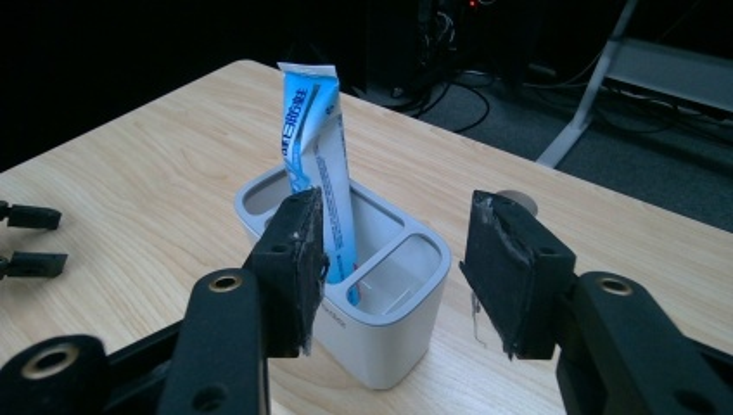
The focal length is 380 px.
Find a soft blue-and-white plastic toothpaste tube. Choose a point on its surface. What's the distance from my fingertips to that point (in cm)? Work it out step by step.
Where the fingertips would meet: pixel (395, 229), depth ≈ 11.2 cm
Soft blue-and-white plastic toothpaste tube: pixel (313, 146), depth ≈ 22.5 cm
Forward = object depth − fingertip depth = 22.5 − 11.2 = 11.3 cm
Right of the fingertips ≈ -4.0 cm
Down from the fingertips ≈ -4.3 cm
Total distance = √(forward² + right² + down²) = √(11.3² + (-4.0)² + (-4.3)²) = 12.7 cm
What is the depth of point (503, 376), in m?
0.281
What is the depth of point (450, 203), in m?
0.411
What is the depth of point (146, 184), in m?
0.452
